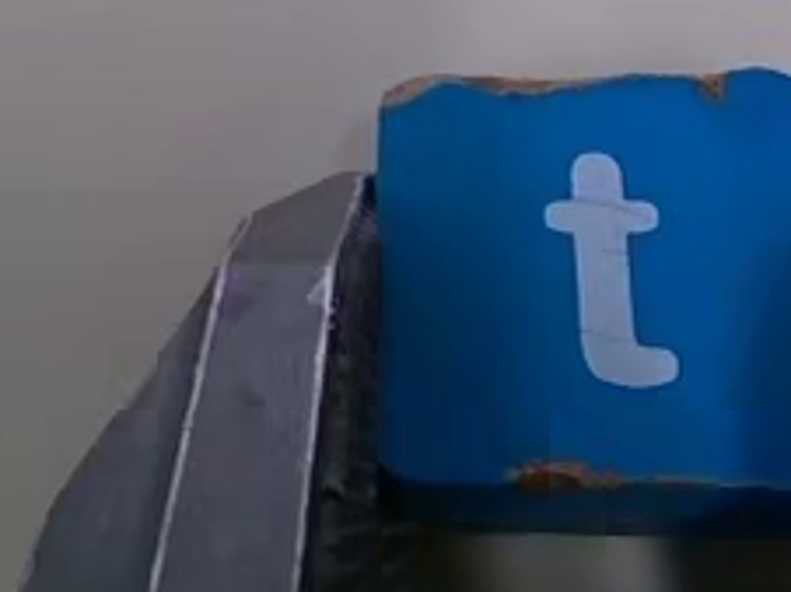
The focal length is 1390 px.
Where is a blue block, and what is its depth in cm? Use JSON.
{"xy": [610, 320], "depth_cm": 9.2}
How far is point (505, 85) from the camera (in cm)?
10.2
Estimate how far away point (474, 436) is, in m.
0.088
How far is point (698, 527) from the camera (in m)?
0.092
